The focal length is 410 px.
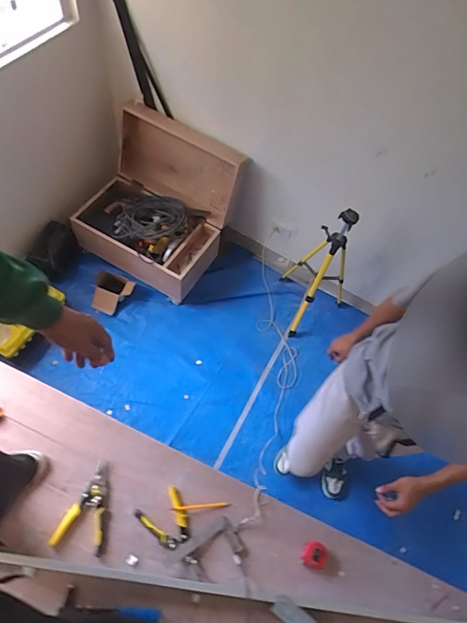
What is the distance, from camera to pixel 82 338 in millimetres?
644

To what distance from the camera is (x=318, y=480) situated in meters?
1.840

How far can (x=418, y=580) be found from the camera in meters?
1.095

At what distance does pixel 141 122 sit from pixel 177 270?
759 mm

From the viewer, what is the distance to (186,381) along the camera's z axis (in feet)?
6.720

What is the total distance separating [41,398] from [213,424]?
924mm

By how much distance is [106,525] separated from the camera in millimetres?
1120

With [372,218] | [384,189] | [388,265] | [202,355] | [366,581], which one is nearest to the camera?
[366,581]

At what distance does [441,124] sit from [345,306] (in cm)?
119.5

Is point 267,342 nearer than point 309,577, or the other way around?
point 309,577

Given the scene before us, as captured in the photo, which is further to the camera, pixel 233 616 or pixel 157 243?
pixel 157 243

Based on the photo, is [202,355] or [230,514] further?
[202,355]

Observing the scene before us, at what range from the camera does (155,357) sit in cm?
209.6

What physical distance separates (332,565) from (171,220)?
1636mm

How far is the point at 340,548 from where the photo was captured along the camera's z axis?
111.6 centimetres

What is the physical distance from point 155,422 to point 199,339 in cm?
46.3

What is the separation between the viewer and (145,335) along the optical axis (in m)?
2.124

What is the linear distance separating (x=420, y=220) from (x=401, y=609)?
4.196ft

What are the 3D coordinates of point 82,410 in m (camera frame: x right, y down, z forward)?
(-0.467, 0.308, 1.271)

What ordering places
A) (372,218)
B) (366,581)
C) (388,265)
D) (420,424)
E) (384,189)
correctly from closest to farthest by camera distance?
(420,424)
(366,581)
(384,189)
(372,218)
(388,265)

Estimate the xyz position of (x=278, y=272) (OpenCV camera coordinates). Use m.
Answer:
(0.249, -0.214, 2.274)

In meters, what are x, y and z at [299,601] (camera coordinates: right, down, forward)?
(0.167, 0.732, 1.039)

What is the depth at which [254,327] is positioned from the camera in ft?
7.164
